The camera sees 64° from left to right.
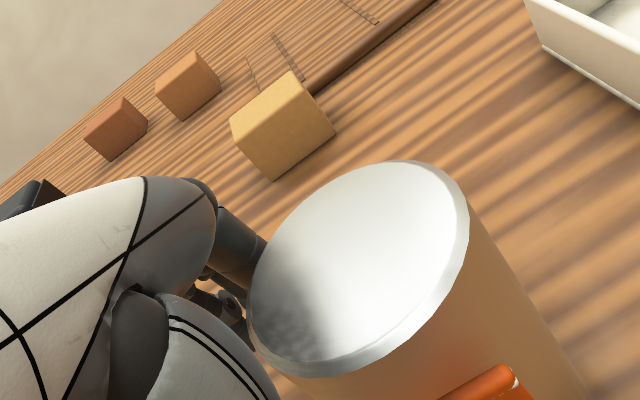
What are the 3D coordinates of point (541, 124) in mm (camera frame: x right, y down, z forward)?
(125, -43, 292)

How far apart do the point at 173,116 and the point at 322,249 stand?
2.002 feet

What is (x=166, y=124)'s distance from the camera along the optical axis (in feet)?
2.273

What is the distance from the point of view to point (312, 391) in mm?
122

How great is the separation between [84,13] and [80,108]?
55.0 cm

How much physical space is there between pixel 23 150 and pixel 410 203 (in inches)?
136.98

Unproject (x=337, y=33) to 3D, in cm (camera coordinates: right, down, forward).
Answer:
(1.7, -16.5, 51.3)

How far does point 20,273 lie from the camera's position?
0.069 metres

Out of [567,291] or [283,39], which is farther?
[283,39]

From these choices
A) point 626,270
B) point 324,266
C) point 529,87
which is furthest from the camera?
point 529,87

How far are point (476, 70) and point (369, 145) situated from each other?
0.091 meters

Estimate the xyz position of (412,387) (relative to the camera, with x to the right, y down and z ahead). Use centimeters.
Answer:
(2.0, 4.1, 11.4)

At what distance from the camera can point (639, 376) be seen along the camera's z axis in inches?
7.21

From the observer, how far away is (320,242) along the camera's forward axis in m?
0.137

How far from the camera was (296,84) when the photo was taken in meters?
0.398

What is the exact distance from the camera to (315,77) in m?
0.476

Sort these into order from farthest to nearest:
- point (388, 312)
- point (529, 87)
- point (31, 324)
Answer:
point (529, 87)
point (388, 312)
point (31, 324)

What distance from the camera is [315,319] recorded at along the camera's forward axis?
0.120 meters

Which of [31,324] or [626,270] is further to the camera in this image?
[626,270]

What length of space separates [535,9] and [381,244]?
24.3cm

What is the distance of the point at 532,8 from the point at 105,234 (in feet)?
0.970

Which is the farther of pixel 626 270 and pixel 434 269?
pixel 626 270

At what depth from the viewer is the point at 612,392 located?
18.5 cm
